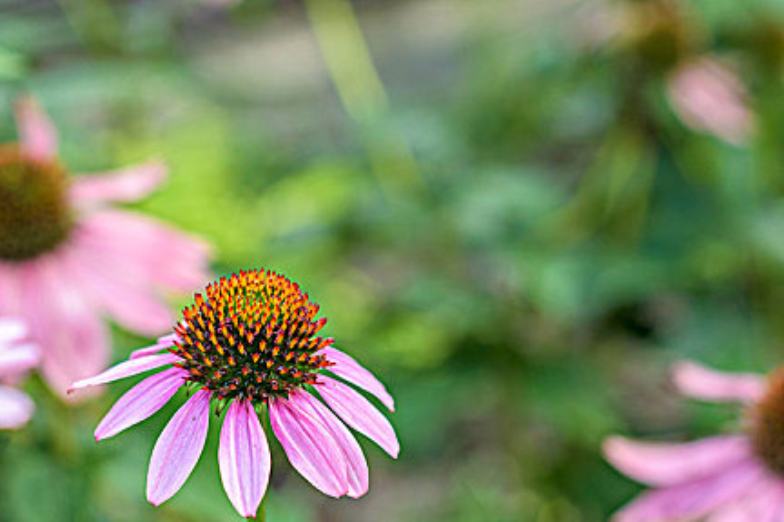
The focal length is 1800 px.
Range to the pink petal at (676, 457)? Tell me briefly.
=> The camera sees the pink petal at (676, 457) at a depth of 17.7 inches.
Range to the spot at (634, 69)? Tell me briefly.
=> The camera sees the spot at (634, 69) at a depth of 25.3 inches.
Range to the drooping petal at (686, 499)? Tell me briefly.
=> The camera sees the drooping petal at (686, 499) at a depth of 17.2 inches.
